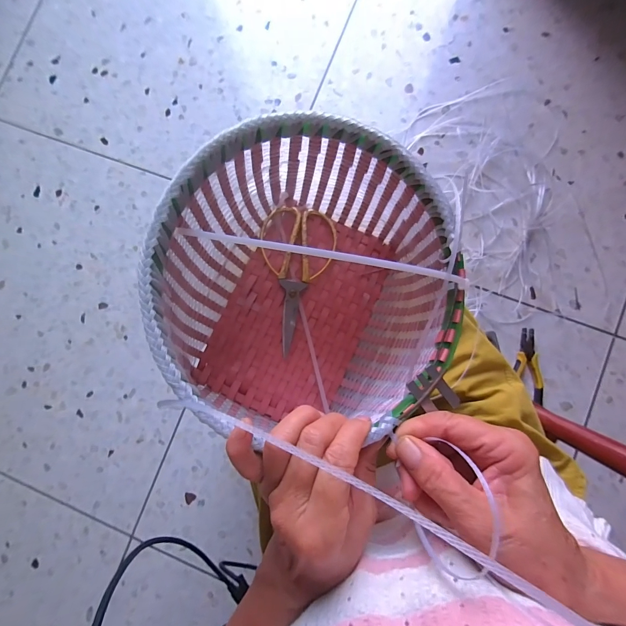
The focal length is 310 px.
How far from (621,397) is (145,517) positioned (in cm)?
119.8

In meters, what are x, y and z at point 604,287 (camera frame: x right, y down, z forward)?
(0.707, -0.061, 0.750)

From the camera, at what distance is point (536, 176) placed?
0.784 metres

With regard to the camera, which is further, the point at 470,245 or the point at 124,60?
the point at 124,60

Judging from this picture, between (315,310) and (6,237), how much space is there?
100.5cm

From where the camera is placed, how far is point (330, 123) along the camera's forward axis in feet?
0.764

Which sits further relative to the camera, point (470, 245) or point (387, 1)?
point (387, 1)

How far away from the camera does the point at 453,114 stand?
82.3 cm

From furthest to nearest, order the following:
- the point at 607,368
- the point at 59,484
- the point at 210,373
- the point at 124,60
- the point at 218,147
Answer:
the point at 124,60
the point at 59,484
the point at 607,368
the point at 210,373
the point at 218,147

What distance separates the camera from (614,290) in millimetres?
749

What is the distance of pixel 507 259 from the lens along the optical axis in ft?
2.526

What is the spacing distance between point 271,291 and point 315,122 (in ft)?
0.643

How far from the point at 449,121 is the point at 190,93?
71.8 centimetres

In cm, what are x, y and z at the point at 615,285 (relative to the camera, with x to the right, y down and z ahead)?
(73.4, -6.8, 75.0)

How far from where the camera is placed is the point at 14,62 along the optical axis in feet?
3.110

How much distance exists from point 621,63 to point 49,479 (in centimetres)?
185.7

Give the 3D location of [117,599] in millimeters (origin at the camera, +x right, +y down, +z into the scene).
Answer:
(-489, 719, 791)

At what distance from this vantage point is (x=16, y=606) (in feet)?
2.712

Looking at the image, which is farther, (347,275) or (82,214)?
(82,214)

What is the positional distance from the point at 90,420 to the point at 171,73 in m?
0.986

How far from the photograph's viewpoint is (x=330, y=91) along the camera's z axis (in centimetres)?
86.6

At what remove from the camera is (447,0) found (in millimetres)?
873

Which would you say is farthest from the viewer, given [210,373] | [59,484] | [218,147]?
[59,484]
